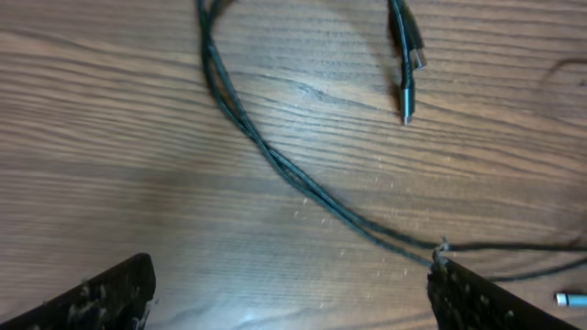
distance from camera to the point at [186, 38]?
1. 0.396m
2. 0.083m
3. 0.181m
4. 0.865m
3.
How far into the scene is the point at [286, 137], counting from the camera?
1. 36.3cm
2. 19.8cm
2.
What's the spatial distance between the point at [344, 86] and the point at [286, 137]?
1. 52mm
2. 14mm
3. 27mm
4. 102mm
1.
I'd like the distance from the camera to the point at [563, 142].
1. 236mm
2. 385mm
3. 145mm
1.
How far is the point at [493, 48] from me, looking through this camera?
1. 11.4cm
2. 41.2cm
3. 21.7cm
3.
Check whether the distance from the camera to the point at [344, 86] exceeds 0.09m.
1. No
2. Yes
2.
